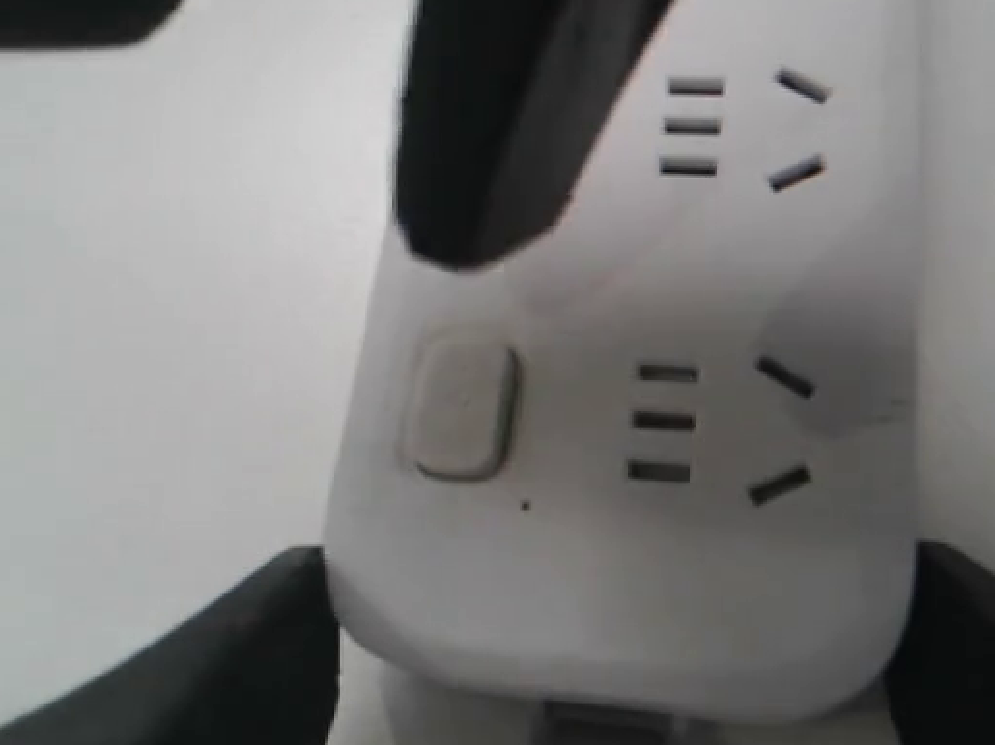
<question>Can u tell how long the switch @ (460, 417) is
(in cm) Format: JSON</question>
<answer>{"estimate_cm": 1.9}</answer>
<question>What's the grasp width for the switch @ (460, 417), in cm? Format: JSON</question>
<answer>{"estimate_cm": 1.3}</answer>
